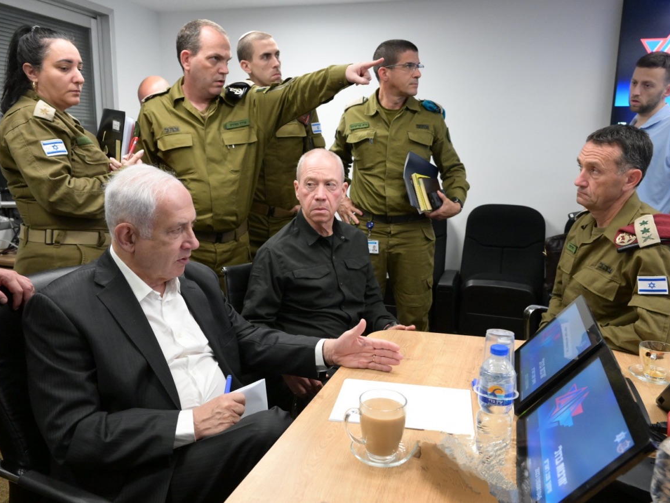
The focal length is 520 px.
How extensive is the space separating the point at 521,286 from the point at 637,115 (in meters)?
1.28

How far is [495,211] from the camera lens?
3.98 meters

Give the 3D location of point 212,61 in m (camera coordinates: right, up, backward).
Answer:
(-0.60, 0.92, -2.53)

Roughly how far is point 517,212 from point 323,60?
2.07m

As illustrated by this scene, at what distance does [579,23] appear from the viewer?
374 centimetres

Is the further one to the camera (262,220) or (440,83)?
(440,83)

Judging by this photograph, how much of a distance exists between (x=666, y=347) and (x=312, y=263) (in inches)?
50.3

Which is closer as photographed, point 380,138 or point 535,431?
point 535,431

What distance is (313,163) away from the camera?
221 cm

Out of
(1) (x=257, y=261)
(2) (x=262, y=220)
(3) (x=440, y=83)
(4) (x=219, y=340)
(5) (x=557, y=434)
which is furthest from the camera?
(3) (x=440, y=83)

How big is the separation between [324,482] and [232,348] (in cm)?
80

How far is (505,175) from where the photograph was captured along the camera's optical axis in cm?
412

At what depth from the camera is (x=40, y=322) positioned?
4.16 feet

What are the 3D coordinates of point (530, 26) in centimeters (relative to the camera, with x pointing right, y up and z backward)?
(148, 170, -386)

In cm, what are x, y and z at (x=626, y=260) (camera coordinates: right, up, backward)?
(102, -3, -177)

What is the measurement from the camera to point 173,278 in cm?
153

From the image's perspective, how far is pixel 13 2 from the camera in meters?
3.87

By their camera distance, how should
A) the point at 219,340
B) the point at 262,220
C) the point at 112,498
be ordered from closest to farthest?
the point at 112,498, the point at 219,340, the point at 262,220

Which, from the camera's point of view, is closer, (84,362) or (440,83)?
(84,362)

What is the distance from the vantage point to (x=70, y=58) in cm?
233

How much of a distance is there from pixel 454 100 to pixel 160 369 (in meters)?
3.48

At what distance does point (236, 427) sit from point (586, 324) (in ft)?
2.86

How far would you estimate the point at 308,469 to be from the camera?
104cm
